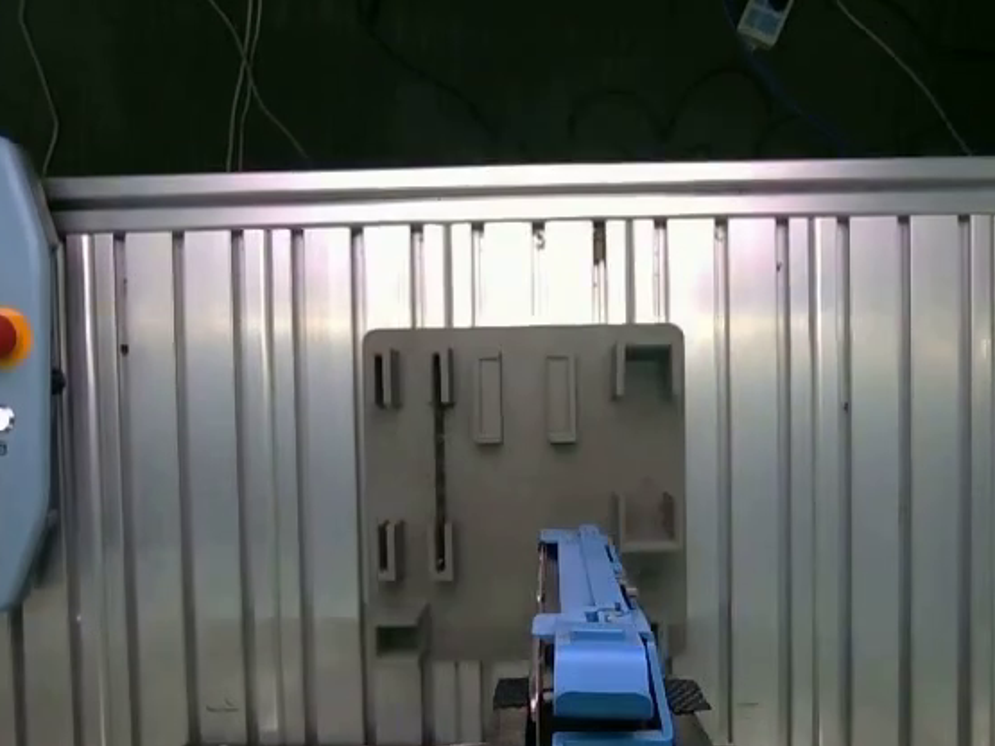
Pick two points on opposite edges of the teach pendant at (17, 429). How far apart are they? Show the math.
Real size ≈ 28.3 cm
Edges: (17, 147), (17, 601)
Size in the image = 601 - 147 = 454 px
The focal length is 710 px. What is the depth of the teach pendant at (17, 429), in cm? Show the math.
Depth = focal length * real size / size in the image = 710 * 28.3 / 454 = 44.3 cm
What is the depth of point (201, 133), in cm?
130.8
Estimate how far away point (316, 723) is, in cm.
47.8
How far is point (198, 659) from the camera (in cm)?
47.8
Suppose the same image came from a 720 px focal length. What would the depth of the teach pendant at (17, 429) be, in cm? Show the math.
Depth = focal length * real size / size in the image = 720 * 28.3 / 454 = 44.9 cm
